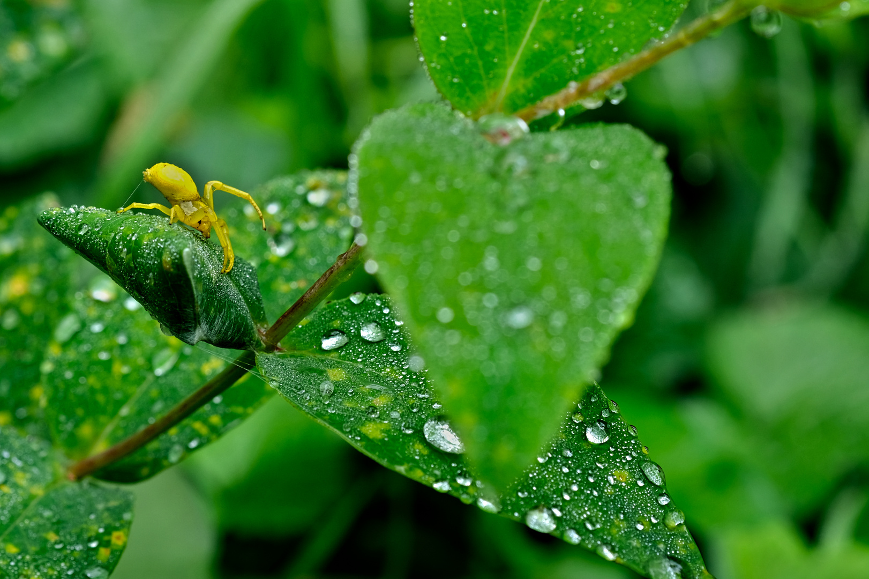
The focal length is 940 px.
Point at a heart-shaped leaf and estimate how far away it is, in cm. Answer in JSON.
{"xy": [427, 450], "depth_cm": 6.6}
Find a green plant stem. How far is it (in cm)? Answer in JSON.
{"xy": [227, 374], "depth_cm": 7.3}
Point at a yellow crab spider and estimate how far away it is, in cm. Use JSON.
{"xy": [194, 204], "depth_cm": 7.3}
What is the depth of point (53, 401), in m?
0.090
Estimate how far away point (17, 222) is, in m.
0.102
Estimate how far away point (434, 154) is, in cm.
5.5
